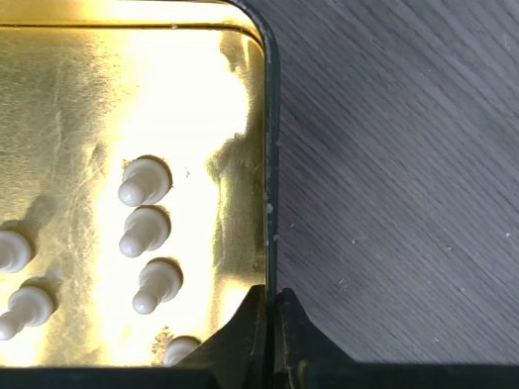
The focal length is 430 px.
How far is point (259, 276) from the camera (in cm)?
16.3
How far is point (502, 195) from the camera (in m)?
0.151
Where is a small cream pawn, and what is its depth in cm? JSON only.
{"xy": [31, 309], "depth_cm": 16.7}
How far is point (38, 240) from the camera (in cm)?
16.3
